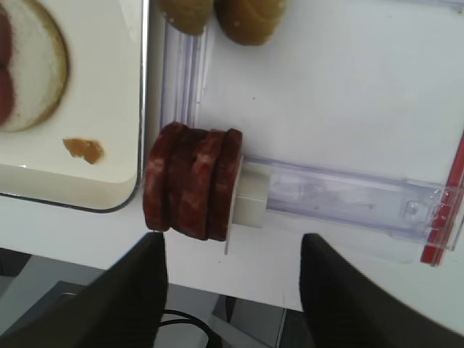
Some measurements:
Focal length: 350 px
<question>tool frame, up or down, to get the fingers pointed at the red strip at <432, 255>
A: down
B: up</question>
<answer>A</answer>
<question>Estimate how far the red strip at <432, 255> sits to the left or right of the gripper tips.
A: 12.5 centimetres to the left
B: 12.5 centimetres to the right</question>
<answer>B</answer>
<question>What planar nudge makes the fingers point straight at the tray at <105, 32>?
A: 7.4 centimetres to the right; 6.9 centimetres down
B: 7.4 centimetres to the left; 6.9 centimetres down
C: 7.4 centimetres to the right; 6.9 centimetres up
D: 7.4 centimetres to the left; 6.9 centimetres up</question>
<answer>D</answer>
